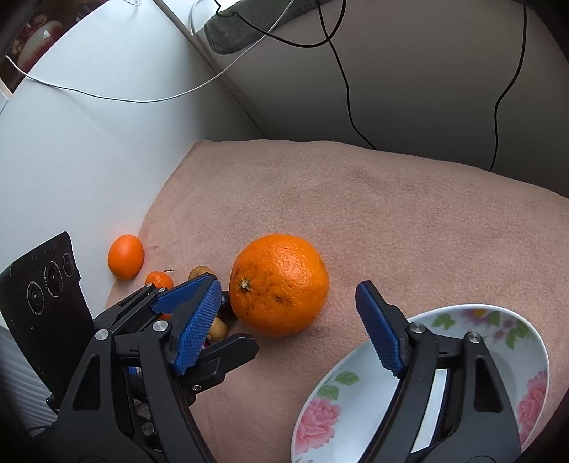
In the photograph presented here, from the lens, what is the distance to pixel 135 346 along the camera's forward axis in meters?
0.059

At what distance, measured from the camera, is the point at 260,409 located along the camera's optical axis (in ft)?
0.432

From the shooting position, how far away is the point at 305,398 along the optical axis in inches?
4.97

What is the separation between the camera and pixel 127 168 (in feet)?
0.968

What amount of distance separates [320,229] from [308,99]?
26.5 cm

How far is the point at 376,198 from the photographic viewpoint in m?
0.176

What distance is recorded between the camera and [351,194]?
0.189m

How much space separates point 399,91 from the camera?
0.230m

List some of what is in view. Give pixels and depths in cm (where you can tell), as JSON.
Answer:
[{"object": "floral plate", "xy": [341, 420]}, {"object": "orange", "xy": [279, 285], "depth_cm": 12.4}]

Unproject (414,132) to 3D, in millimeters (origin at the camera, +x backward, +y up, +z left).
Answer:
(-275, 143, -198)

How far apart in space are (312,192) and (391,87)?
0.651 feet

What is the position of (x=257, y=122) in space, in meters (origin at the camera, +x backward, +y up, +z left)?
(-0.481, 0.246, 0.068)

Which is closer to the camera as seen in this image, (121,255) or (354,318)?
(354,318)

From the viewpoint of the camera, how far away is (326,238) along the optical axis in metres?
0.182

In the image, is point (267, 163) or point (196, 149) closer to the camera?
point (267, 163)

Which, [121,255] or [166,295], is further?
[121,255]

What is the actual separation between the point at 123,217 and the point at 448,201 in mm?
452

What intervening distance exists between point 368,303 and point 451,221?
108 millimetres
